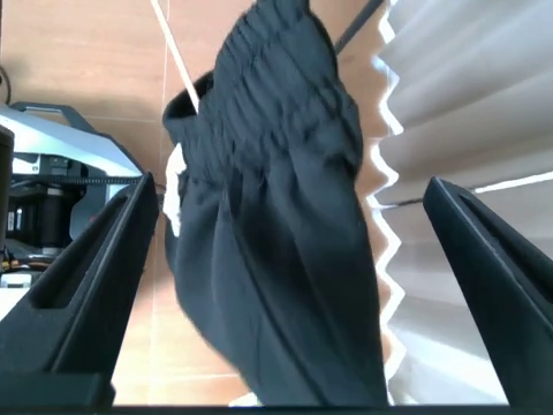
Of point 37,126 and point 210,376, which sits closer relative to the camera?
point 37,126

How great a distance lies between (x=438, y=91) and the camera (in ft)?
3.379

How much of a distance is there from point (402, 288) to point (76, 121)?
1.094 metres

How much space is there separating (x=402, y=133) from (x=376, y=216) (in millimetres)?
293

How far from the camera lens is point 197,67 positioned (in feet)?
3.990

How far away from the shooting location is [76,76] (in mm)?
1122

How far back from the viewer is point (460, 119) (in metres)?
0.953

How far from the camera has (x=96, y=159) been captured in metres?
0.900

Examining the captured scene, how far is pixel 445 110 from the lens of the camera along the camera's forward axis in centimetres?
101.8

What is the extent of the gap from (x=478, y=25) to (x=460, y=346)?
789 mm

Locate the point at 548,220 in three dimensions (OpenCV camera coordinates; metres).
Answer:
(0.522, 0.026, 0.724)

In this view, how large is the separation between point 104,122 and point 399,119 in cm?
94.5

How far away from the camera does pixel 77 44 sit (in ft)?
3.695

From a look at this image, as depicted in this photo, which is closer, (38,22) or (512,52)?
(512,52)

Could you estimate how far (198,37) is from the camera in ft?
3.992

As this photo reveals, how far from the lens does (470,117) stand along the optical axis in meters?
0.920

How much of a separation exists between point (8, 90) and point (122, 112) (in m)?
0.328

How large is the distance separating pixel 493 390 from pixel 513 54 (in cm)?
75.5

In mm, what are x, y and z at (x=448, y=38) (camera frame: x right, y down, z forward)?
(447, -440, 974)

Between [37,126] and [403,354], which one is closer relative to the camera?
[37,126]

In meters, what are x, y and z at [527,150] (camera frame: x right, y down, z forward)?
(0.514, -0.117, 0.775)
